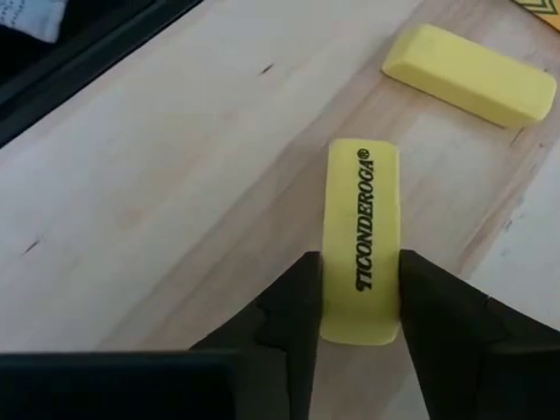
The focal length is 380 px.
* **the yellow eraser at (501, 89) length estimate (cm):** 6
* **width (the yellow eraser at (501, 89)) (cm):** 2
